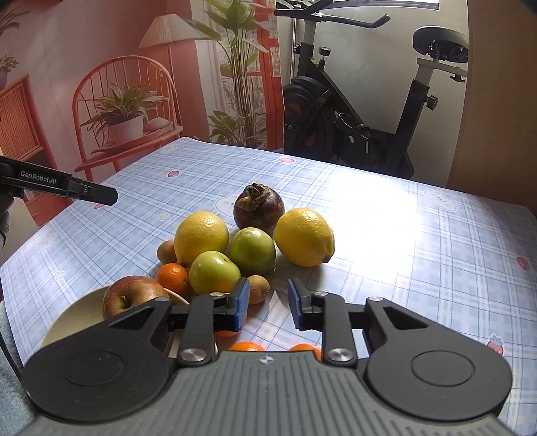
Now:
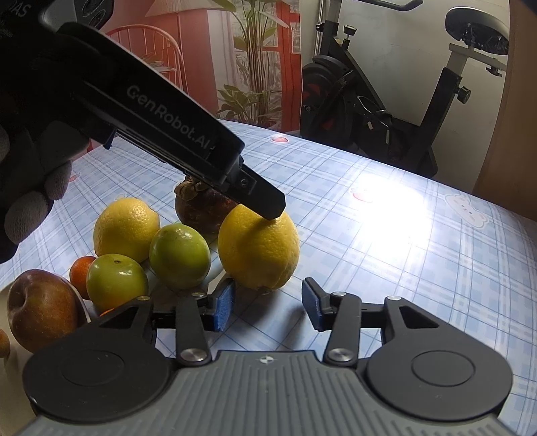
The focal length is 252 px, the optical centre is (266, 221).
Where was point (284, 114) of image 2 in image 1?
[269, 135]
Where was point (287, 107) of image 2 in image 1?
[271, 128]
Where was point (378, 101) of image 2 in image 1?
[355, 115]
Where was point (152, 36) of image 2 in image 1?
[145, 67]
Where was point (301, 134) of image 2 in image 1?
[286, 151]
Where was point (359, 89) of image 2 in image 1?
[337, 106]
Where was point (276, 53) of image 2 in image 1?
[259, 78]
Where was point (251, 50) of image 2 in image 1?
[236, 76]
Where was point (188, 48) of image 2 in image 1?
[179, 77]
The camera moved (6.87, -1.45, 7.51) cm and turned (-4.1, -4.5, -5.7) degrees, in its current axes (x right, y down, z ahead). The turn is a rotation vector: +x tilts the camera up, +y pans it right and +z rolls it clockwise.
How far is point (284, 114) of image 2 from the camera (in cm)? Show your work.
In image 1: (269, 135)
Lens distortion: too large to triangulate
Estimated depth ≈ 106.2 cm
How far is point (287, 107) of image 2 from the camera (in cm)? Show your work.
In image 1: (271, 128)
Lens distortion: too large to triangulate
Estimated depth ≈ 104.5 cm
